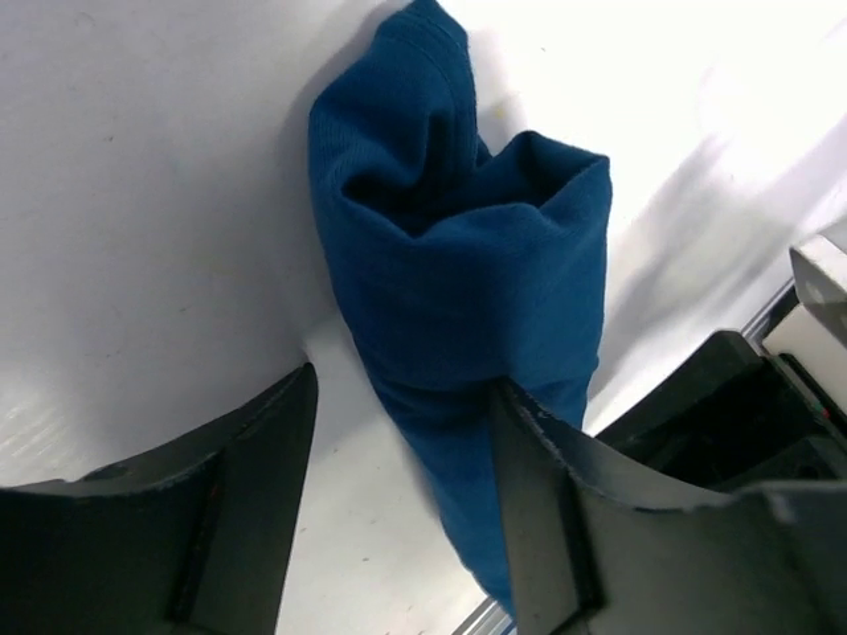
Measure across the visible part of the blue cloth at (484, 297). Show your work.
Physical size ≈ 7.0 cm
Edges: (359, 350), (605, 246)
Size in pixels = √((605 - 359)² + (350 - 246)²) = 267 px
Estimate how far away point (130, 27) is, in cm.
8.8
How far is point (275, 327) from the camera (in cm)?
13.7
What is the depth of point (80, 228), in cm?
9.7
